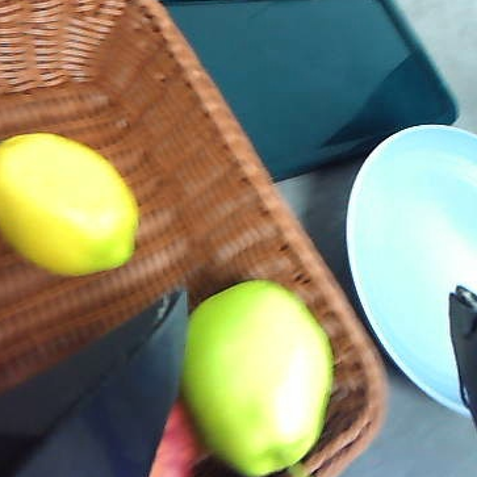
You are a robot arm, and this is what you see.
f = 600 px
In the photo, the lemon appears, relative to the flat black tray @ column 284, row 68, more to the left.
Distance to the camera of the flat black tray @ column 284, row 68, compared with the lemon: farther.
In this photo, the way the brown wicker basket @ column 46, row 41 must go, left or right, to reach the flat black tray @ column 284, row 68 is right.
